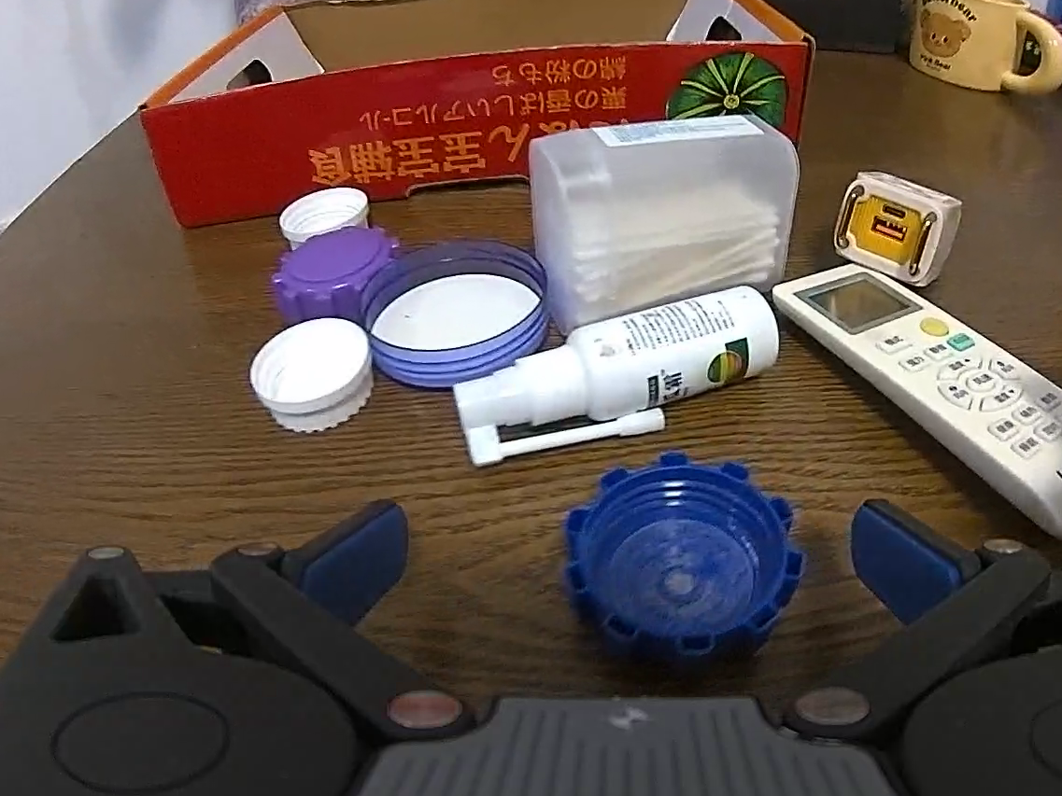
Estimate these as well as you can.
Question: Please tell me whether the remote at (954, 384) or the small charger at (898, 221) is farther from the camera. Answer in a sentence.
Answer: Of the two, the remote at (954, 384) and the small charger at (898, 221), the farther is the small charger.

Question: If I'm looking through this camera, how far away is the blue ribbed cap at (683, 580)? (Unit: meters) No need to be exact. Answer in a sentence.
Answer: The depth of the blue ribbed cap at (683, 580) is 0.16 meters.

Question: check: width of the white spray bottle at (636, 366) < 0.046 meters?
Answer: yes

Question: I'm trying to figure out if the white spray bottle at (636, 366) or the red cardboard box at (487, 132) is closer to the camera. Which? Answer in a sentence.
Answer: Of the red cardboard box at (487, 132) and the white spray bottle at (636, 366), the one nearer the lens is the white spray bottle.

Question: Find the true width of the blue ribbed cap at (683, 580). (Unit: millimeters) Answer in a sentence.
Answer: For the blue ribbed cap at (683, 580), the width is 53 millimeters.

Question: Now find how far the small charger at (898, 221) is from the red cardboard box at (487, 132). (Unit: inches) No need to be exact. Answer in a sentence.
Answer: In the real scene, the red cardboard box at (487, 132) and the small charger at (898, 221) are separated by 7 inches, point to point.

